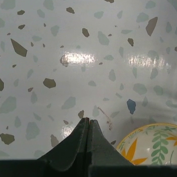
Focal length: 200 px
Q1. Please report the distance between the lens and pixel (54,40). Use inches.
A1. About 11.2 in

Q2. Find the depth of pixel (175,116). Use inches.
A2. About 10.8 in

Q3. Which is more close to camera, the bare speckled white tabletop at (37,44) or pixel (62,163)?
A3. Pixel (62,163)

